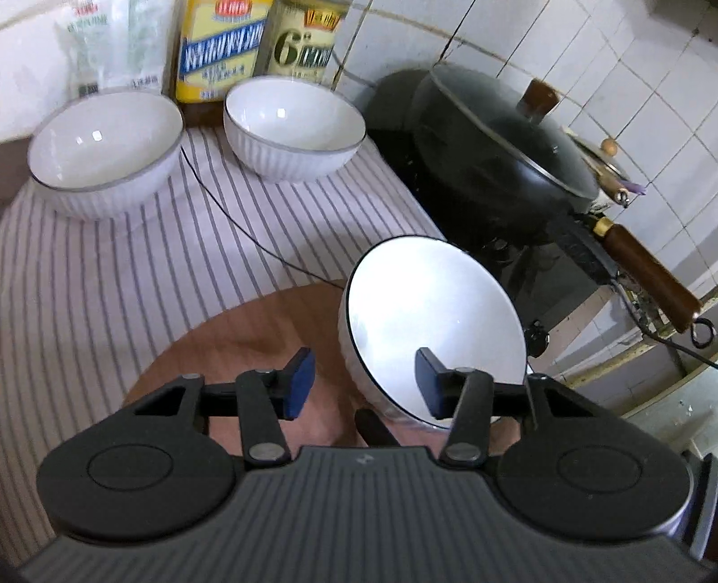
From where the camera is, is pixel 412,175 the more distant one compared to pixel 298,303? Answer yes or no. Answer: yes
How much distance separates the camera from pixel 523,114? (Unit: centimeters) Answer: The distance between the lens and pixel 523,114 is 31.5cm.
Pixel 123,380 and pixel 412,175: distance? (Unit: centimeters) Answer: The actual distance between pixel 123,380 and pixel 412,175 is close to 32.6cm.
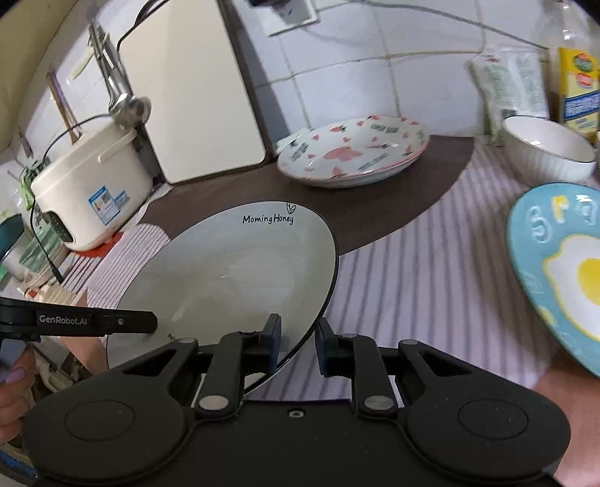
From where the camera is, is pixel 199,272 the more distant one compared to pixel 305,174? Answer yes or no. Answer: no
How much distance separates the camera from pixel 425,44? (Unit: centimeters) Answer: The distance between the lens and pixel 425,44 is 27.1cm.
Pixel 358,329 and pixel 199,272: distance? (Unit: centimeters) Answer: The actual distance between pixel 358,329 and pixel 199,272 is close to 14.3cm.
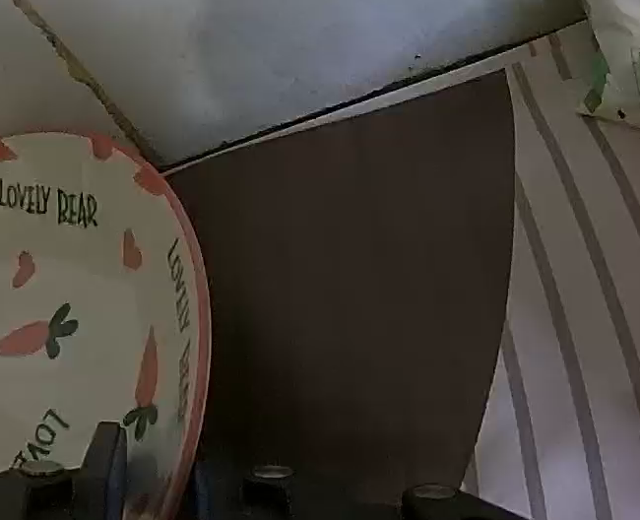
How much distance separates the camera from pixel 271,4? (Unit: centimeters) Answer: The distance between the lens and pixel 271,4 is 20.0cm.
Pixel 145,216 and pixel 11,23: distance? (Unit: centimeters) Answer: The actual distance between pixel 145,216 and pixel 11,23 is close to 7.6cm.
